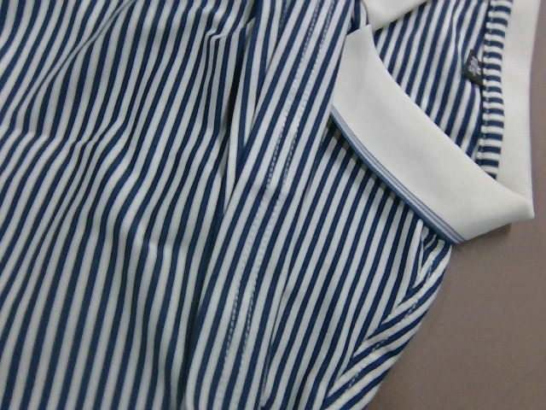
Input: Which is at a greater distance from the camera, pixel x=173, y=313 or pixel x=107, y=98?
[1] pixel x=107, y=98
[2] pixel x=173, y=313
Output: [1]
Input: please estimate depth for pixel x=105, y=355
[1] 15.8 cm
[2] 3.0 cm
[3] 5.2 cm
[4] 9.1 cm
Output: [1]
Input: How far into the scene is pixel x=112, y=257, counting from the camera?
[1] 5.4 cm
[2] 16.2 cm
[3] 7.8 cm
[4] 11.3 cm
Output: [2]
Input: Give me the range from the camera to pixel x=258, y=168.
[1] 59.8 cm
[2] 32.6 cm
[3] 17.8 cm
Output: [3]
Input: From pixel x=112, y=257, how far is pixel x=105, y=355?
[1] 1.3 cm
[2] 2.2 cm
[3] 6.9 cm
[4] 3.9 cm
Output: [4]
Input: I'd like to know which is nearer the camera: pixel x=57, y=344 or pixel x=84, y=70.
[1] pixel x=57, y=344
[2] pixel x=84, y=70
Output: [1]
